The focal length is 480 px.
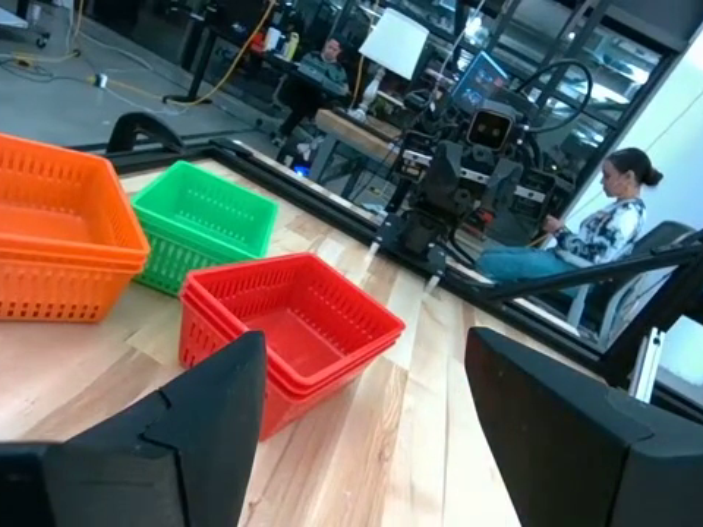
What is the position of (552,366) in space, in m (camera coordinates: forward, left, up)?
(0.084, -0.035, -0.018)

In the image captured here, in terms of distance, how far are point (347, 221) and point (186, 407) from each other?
724 millimetres

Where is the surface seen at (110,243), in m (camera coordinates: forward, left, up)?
(0.348, 0.183, 0.015)

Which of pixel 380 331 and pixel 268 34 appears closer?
pixel 380 331

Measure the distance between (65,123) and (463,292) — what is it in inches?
112.32

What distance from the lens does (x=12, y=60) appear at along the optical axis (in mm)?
3173

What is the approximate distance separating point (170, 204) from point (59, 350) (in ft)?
0.743

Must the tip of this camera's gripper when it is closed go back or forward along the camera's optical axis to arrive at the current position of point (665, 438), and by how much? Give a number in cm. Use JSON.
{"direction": "back", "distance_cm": 5.0}

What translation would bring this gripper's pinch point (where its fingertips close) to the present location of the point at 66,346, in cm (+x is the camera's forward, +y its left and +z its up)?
(18.7, 18.9, -3.4)

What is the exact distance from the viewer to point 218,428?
2.82 inches

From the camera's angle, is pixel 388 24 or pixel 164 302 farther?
pixel 388 24

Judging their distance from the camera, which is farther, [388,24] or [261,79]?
[261,79]

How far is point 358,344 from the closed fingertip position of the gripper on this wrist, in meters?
0.309

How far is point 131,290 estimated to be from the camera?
14.90 inches

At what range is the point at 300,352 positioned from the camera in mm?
402

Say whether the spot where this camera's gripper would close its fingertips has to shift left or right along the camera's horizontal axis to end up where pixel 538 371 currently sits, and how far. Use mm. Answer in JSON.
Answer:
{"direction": "right", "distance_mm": 28}

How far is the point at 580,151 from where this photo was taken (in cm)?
379.2

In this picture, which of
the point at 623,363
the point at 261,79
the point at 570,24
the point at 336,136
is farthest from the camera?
the point at 261,79

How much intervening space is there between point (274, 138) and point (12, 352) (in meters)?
4.573

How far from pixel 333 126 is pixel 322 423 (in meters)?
1.809

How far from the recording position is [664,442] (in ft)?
0.193

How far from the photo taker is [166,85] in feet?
14.409

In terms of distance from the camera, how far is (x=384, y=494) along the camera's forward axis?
0.324m

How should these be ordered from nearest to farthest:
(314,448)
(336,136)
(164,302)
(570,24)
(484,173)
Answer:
(314,448)
(164,302)
(484,173)
(336,136)
(570,24)

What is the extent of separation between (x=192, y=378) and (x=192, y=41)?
511.0cm

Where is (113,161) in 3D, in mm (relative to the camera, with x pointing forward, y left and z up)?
(554, 287, 123)

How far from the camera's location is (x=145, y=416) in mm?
63
